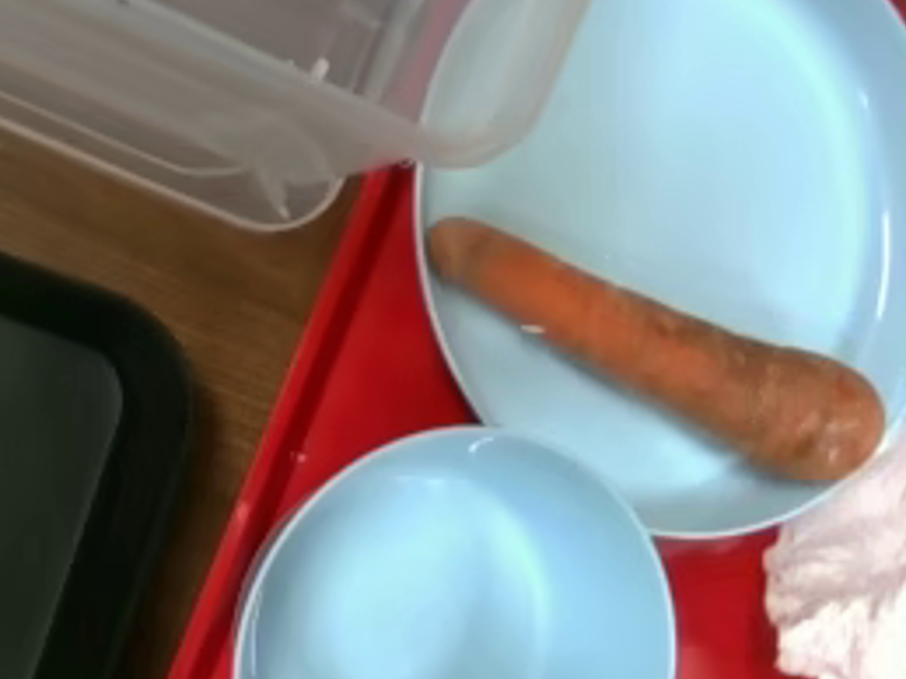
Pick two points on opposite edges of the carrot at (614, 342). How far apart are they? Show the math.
Real span ≈ 13.3 cm
Opposite edges: (441, 275), (875, 444)
Apparent span = sqrt((875 - 441)^2 + (444 - 275)^2) = 466 px
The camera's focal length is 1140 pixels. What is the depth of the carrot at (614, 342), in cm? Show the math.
Depth = focal length * real span / apparent span = 1140 * 13.3 / 466 = 32.5 cm
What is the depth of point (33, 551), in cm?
29.1
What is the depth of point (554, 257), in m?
0.314
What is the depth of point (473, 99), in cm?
21.9
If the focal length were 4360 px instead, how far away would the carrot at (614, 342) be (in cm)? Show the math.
Depth = focal length * real span / apparent span = 4360 * 13.3 / 466 = 124.4 cm
